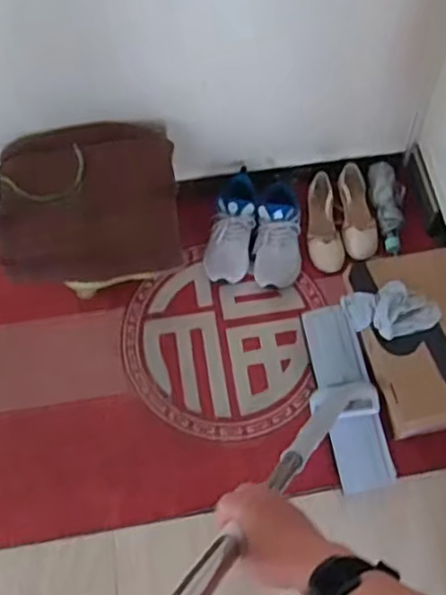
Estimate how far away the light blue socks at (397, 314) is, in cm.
145.0
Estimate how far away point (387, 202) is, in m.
1.704
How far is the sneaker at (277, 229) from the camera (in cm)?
164.4
